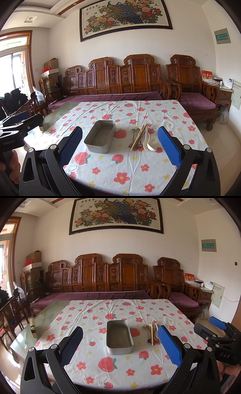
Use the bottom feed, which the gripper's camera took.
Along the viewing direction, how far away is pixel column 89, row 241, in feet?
The camera is separated from pixel column 89, row 241 by 4.4 feet.
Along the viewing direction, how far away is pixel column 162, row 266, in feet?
The camera is separated from pixel column 162, row 266 by 4.9 feet.
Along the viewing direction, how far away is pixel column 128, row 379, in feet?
The camera is separated from pixel column 128, row 379 by 0.9 feet.
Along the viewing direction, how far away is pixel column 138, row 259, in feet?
The camera is separated from pixel column 138, row 259 by 4.8 feet.
